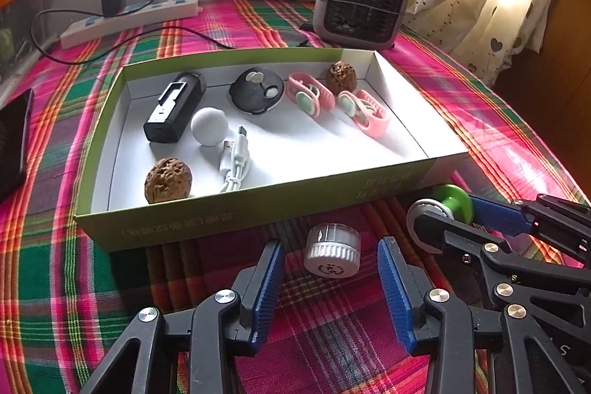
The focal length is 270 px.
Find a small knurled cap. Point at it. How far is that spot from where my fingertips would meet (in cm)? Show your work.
Where the fingertips would meet: pixel (329, 246), depth ~ 13.1 cm
Small knurled cap: pixel (333, 250), depth ~ 11.6 cm
Ahead = object depth - fingertip depth = 11.6 - 13.1 = -1.5 cm
Right of the fingertips ~ 0.2 cm
Down from the fingertips ~ -0.2 cm
Straight-line distance = sqrt(ahead**2 + right**2 + down**2) = sqrt((-1.5)**2 + 0.2**2 + (-0.2)**2) = 1.5 cm
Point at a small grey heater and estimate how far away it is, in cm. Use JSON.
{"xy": [361, 0], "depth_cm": 28.3}
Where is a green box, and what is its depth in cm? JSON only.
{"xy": [244, 217], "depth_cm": 12.8}
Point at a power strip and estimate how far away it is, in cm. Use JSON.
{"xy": [131, 19], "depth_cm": 27.5}
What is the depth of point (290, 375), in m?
0.096
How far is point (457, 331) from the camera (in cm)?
5.9
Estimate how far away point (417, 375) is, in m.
0.104
